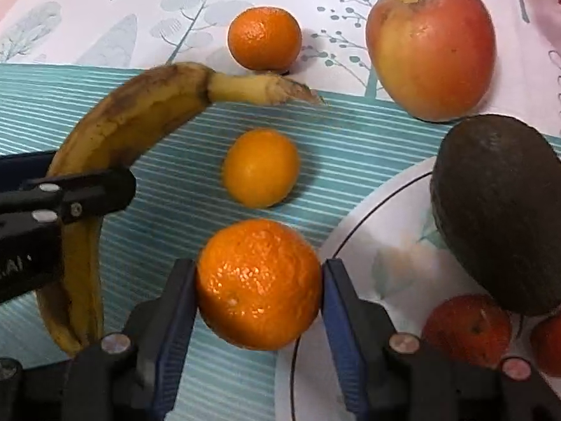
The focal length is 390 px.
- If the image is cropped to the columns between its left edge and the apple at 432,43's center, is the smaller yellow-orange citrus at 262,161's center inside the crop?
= yes
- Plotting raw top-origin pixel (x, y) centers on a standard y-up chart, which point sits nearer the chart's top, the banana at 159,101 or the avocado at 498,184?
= the avocado
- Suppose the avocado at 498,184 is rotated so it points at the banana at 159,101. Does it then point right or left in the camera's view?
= left
